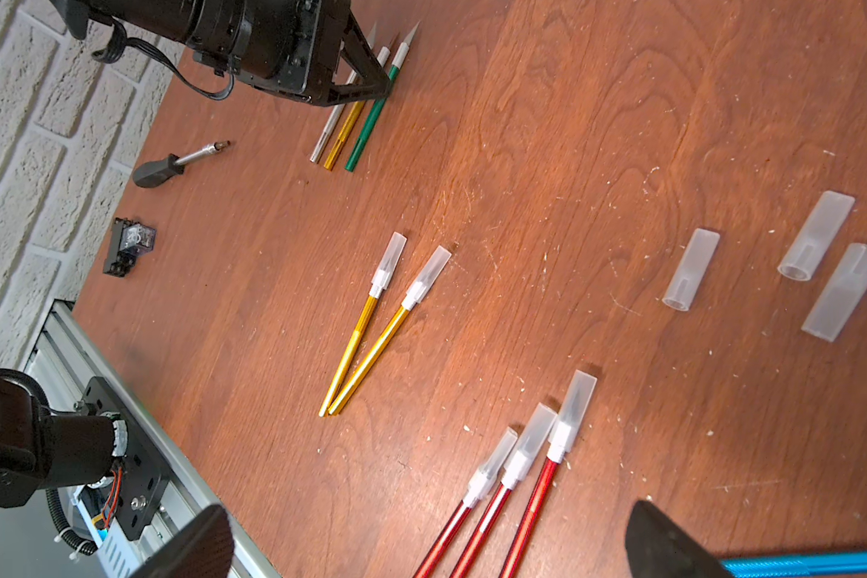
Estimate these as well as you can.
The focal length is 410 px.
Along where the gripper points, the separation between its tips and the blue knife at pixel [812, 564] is 4.1 centimeters.
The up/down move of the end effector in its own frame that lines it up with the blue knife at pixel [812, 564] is 7.6 centimeters down.
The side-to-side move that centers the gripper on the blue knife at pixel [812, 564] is 15.4 centimeters to the right.
